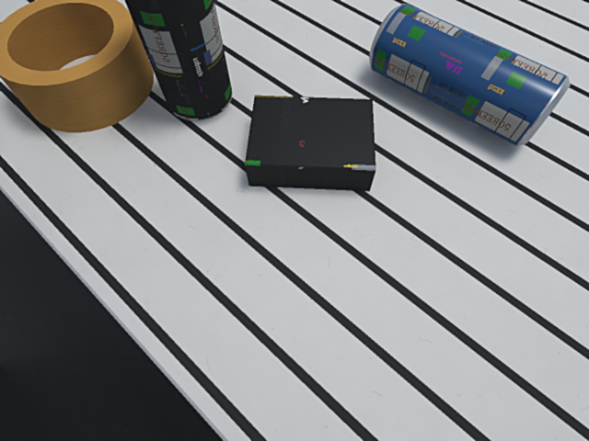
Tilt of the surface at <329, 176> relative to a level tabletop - 90 degrees
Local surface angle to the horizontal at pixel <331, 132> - 0 degrees
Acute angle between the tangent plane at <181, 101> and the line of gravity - 0 degrees
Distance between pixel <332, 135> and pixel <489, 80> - 4.4 inches
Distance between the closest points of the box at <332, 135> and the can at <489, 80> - 1.4 inches
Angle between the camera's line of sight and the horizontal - 62 degrees
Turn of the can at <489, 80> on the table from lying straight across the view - 39 degrees
